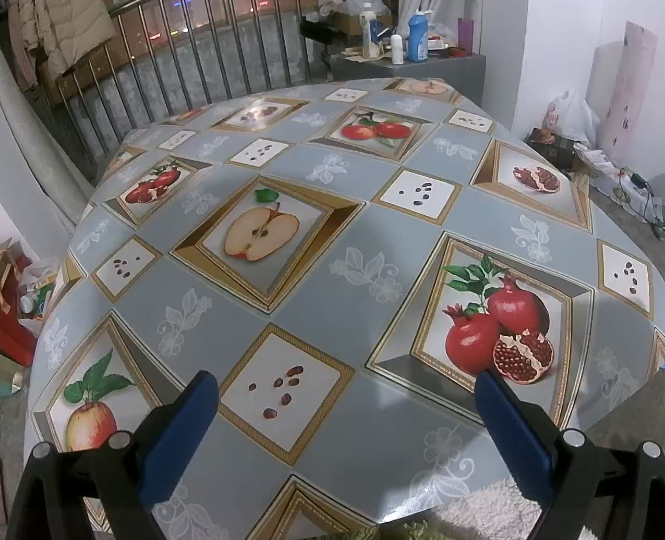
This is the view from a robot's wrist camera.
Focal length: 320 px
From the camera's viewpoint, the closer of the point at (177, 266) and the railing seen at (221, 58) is the point at (177, 266).
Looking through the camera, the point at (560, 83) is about 40 inches away.
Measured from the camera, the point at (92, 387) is 7 inches away.
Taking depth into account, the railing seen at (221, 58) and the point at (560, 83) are 83 inches apart.
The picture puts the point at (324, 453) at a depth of 6 inches.
